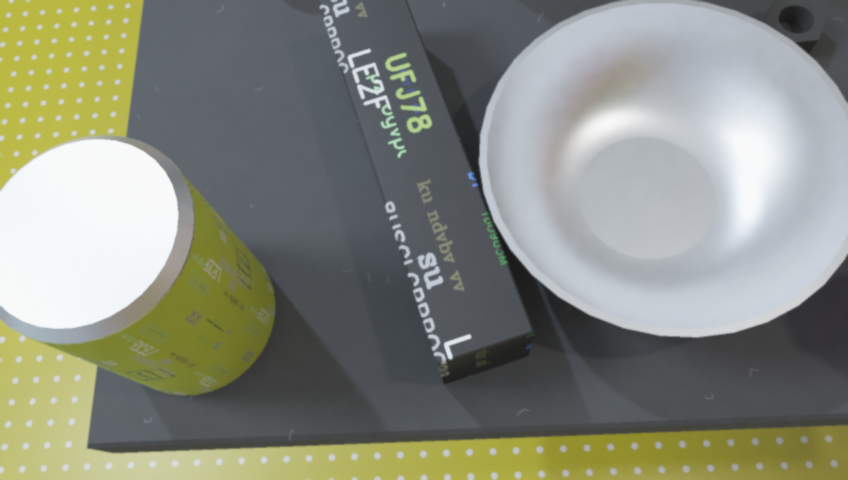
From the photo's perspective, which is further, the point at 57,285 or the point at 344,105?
the point at 344,105

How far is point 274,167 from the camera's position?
0.37m

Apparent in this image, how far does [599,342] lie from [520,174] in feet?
0.27

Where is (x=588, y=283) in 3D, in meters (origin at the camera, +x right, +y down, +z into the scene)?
(0.071, 0.019, 0.322)

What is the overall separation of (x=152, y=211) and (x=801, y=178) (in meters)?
0.26

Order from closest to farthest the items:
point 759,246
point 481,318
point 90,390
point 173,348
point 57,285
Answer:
point 57,285
point 173,348
point 481,318
point 759,246
point 90,390

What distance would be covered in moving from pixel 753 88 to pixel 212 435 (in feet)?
0.94

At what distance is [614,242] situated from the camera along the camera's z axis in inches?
13.39

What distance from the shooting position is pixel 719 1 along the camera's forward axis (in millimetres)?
386

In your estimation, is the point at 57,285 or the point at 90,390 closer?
the point at 57,285

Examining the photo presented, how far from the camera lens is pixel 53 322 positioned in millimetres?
234

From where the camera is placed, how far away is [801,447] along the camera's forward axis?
0.90m

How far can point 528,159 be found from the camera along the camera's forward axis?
1.129 feet

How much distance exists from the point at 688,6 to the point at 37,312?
0.28 m

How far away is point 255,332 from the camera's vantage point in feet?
1.05

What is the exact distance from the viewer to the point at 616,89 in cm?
35.7

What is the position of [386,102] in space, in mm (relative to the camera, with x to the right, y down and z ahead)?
(-16, -60, 328)
